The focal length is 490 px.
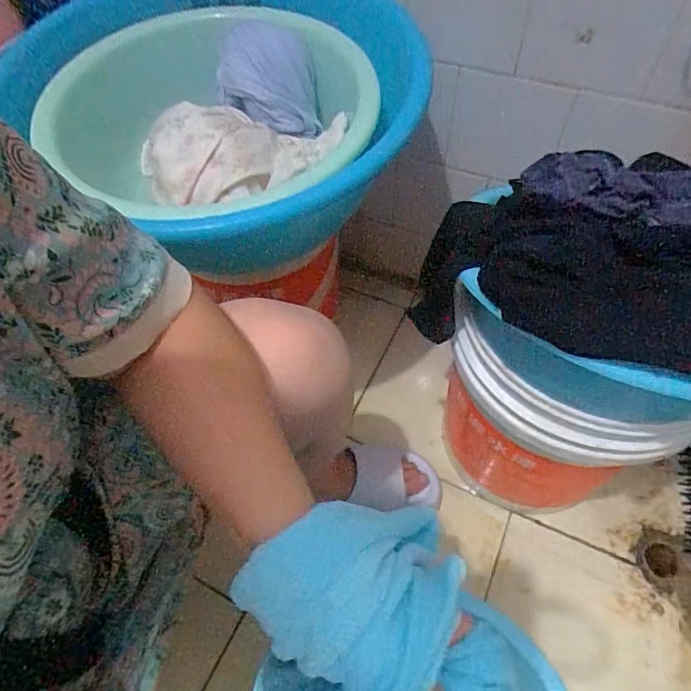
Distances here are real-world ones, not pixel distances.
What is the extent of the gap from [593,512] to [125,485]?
68.1cm

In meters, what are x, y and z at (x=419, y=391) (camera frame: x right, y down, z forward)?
(0.131, 0.082, 0.859)

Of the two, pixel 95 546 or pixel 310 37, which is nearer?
pixel 95 546

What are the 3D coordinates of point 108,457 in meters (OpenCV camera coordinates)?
(-0.179, 0.085, 0.367)

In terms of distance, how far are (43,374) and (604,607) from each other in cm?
76.0

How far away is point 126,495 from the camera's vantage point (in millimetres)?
386

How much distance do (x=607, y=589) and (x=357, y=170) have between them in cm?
67.6

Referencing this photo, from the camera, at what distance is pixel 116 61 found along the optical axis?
2.082 feet

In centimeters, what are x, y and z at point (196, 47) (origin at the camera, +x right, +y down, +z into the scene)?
(-18.0, -36.0, 58.7)

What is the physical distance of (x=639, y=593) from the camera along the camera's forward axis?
0.69m

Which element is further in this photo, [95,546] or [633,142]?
[633,142]

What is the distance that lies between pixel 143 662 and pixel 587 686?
0.57 metres

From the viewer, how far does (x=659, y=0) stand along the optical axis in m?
0.54

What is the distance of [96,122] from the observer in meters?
0.67

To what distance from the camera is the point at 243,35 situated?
0.58m

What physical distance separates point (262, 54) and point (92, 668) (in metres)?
0.64

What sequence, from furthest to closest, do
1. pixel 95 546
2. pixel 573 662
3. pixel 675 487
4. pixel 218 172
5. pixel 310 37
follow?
pixel 675 487 > pixel 573 662 > pixel 310 37 > pixel 218 172 > pixel 95 546

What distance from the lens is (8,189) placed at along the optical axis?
8.58 inches

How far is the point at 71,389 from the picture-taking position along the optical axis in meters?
0.30

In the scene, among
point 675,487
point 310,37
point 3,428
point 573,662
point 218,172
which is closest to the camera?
point 3,428

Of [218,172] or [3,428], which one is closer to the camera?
[3,428]

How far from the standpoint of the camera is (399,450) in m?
0.81

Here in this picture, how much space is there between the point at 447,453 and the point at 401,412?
104mm
